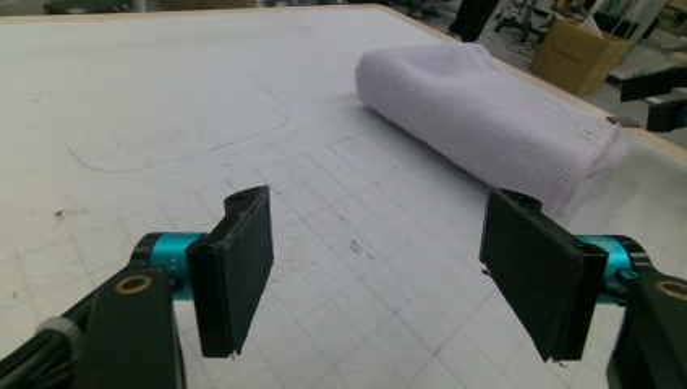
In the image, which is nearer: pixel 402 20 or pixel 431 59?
pixel 431 59

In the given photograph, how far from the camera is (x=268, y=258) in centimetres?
9.7

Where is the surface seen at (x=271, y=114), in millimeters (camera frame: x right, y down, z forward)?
(-56, -62, 272)

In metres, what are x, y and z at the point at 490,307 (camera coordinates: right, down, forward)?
(0.075, 0.058, 0.179)

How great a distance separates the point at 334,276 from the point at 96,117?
0.621 feet

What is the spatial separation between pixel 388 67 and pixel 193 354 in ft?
0.754

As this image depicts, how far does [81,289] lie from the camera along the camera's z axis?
145mm

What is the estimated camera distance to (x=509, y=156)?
0.224 metres

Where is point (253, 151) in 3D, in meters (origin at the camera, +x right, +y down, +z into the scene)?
(-0.060, -0.029, 0.234)

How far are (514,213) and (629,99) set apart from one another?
37.0 centimetres

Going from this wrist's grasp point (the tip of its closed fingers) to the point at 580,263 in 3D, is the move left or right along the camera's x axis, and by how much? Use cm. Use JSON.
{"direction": "right", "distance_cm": 3.6}

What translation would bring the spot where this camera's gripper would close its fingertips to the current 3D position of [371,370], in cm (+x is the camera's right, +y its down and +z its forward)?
(0.2, 6.5, 3.1)

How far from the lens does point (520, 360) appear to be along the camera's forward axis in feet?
0.527

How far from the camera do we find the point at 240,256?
77 millimetres

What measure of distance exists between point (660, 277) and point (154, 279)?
0.096 meters

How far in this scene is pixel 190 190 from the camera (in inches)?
7.77

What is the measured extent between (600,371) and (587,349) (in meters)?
0.011

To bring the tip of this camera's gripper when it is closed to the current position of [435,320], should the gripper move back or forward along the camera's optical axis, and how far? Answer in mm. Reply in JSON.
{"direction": "forward", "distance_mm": 54}

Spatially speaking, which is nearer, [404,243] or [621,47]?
[404,243]

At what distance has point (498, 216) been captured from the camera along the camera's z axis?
0.317 ft

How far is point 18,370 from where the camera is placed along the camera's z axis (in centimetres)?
5.4

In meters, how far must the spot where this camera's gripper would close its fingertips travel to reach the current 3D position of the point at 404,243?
0.092

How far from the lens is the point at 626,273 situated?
2.84 inches

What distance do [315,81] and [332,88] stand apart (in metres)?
0.018

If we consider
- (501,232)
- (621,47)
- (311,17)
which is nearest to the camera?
(501,232)

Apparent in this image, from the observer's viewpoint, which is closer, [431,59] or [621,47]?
[431,59]

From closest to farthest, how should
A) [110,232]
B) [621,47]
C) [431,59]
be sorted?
1. [110,232]
2. [431,59]
3. [621,47]
